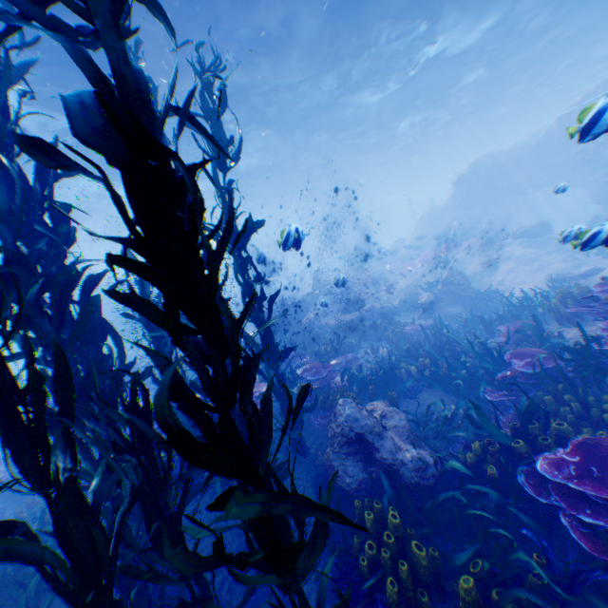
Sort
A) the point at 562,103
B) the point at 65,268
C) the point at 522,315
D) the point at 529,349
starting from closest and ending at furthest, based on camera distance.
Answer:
the point at 65,268, the point at 529,349, the point at 522,315, the point at 562,103

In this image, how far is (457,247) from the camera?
23.3m

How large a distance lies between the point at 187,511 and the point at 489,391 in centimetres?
607

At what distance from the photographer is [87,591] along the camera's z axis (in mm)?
1687

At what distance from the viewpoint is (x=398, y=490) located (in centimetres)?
450

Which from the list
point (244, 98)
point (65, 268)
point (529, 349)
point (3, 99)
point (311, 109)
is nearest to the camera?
point (65, 268)

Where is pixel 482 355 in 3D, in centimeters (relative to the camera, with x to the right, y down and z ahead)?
(482, 140, 823)

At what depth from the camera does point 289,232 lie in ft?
19.4

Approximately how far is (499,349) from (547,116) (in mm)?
40184

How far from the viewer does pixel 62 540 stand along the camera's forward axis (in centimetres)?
194

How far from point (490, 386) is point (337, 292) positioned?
1362cm

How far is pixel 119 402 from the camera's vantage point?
3.74m

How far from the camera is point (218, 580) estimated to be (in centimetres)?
379

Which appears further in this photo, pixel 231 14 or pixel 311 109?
pixel 311 109

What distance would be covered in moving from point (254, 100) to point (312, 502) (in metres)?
18.1

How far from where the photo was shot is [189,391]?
5.40 feet

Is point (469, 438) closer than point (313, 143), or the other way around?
point (469, 438)

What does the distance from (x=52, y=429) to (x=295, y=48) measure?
15383mm

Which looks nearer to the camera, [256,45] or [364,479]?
[364,479]

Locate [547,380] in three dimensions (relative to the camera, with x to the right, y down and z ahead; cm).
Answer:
(457, 144, 571)

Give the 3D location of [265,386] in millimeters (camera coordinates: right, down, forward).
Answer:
(-850, 1816, 6719)

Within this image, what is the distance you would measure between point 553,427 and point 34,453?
19.7 feet

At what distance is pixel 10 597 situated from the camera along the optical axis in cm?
422
